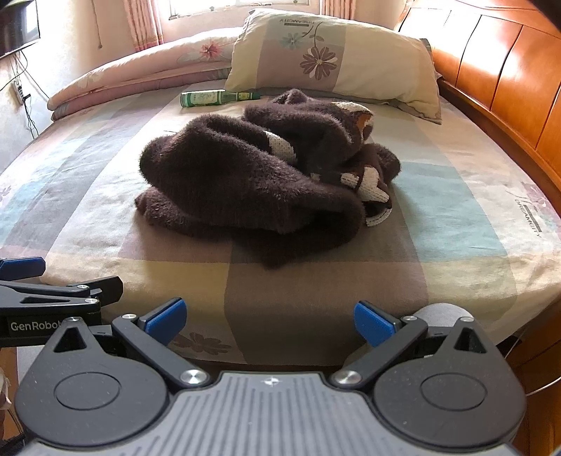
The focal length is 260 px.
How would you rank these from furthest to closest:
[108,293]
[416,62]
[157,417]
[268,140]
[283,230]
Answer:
[416,62] → [268,140] → [283,230] → [108,293] → [157,417]

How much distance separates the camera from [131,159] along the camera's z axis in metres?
0.496

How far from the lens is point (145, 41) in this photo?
1791mm

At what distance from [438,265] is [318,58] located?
63.6 cm

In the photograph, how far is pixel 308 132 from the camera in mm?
282

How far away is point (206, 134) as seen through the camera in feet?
0.833

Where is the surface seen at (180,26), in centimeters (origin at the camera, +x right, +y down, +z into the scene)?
(-89.9, -210.7, 180.4)

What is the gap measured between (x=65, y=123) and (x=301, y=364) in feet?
4.416

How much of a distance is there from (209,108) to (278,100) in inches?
14.22

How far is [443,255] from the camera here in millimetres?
297

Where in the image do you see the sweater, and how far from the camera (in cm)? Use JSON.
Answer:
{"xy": [252, 175], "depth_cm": 24.8}

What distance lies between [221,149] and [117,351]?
0.733 ft

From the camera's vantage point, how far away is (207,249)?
0.325 metres

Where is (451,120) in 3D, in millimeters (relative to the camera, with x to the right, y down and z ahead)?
(567, -382, 617)

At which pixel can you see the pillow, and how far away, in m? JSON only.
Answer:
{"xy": [336, 59], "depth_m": 0.591}

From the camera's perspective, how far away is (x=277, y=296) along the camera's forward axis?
0.928 ft

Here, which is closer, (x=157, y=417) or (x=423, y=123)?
(x=157, y=417)

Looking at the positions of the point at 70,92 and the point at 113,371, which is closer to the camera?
the point at 113,371

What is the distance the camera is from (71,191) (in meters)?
0.441
